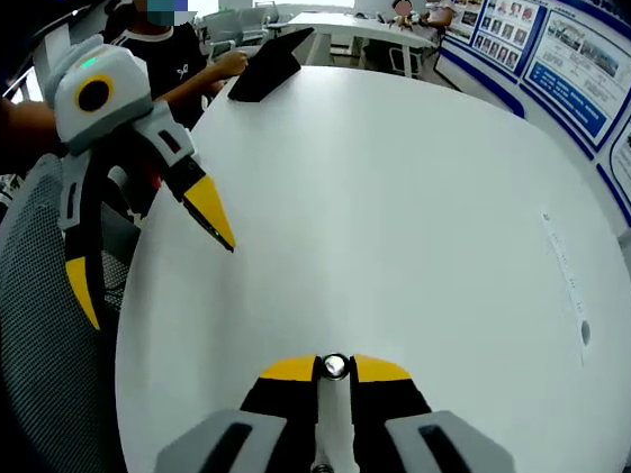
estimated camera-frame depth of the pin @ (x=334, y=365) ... 11 cm
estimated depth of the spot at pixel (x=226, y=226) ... 14 cm
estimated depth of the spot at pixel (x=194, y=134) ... 32 cm
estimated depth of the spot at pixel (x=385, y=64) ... 174 cm
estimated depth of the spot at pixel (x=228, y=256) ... 21 cm
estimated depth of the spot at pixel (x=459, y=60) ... 221 cm
